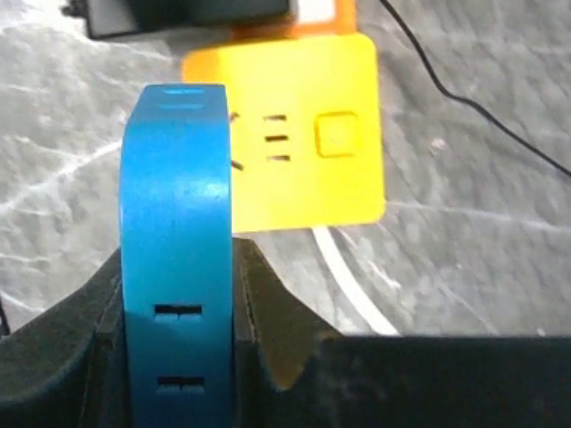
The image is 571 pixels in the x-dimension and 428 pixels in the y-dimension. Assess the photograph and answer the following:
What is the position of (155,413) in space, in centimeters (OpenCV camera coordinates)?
(-2.1, 3.1, 10.4)

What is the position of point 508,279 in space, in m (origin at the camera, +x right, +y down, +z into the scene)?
(0.098, 0.028, 0.307)

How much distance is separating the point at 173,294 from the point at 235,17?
136 millimetres

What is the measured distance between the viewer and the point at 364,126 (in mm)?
202

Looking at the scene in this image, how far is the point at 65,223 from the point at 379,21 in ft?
0.567

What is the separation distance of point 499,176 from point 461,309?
0.063 metres

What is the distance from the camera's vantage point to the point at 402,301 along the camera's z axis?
1.025ft

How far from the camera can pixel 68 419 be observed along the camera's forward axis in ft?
0.235

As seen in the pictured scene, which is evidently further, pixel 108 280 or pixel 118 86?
pixel 118 86

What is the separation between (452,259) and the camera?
0.306 meters

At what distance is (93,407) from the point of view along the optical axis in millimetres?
83

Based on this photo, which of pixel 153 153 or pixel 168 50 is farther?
pixel 168 50

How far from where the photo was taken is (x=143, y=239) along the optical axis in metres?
0.094

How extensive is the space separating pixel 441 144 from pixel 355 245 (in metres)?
0.059

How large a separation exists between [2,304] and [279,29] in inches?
7.90

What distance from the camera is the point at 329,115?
200mm

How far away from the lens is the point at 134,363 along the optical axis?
3.96 inches

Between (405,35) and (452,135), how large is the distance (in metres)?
0.048

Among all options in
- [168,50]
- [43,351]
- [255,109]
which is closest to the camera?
[43,351]

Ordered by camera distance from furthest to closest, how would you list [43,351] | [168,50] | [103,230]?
[103,230] > [168,50] > [43,351]

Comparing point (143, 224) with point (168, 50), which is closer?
point (143, 224)

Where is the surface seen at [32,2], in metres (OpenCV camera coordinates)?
(-0.116, -0.097, 0.285)

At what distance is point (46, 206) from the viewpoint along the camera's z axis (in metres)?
0.310
